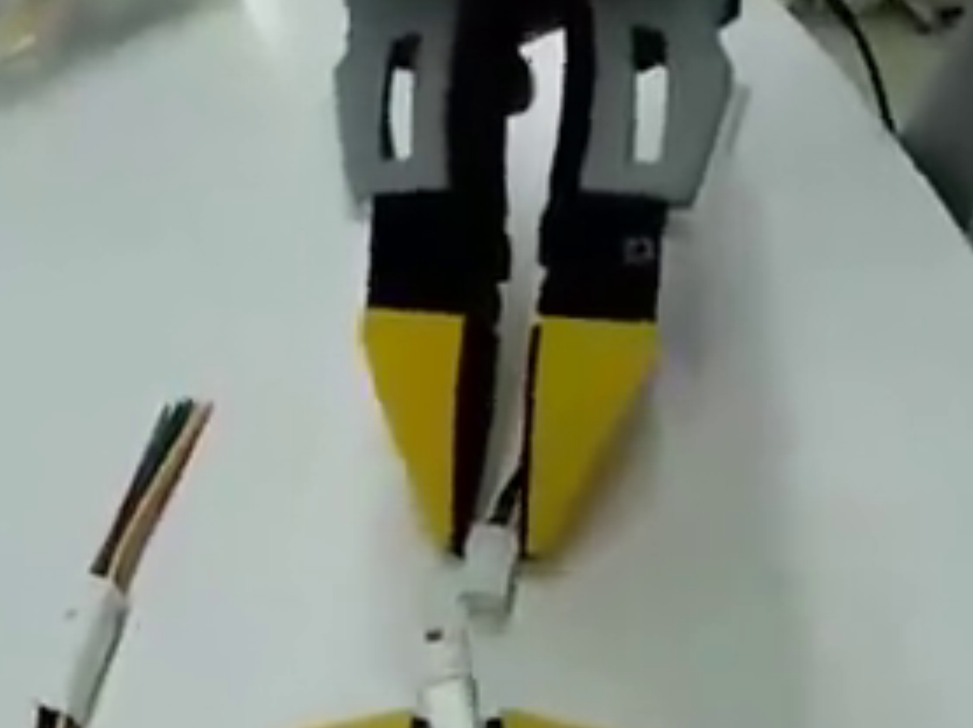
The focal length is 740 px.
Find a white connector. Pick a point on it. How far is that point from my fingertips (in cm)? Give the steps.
Where the fingertips would meet: pixel (446, 661), depth ≈ 12.4 cm
White connector: pixel (491, 551), depth ≈ 14.3 cm
Forward = object depth - fingertip depth = 14.3 - 12.4 = 1.9 cm
Right of the fingertips ≈ 0.9 cm
Down from the fingertips ≈ -1.6 cm
Distance = √(forward² + right² + down²) = √(1.9² + 0.9² + (-1.6)²) = 2.6 cm
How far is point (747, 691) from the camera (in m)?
0.12
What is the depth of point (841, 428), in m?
0.16
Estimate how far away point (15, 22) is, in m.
0.55
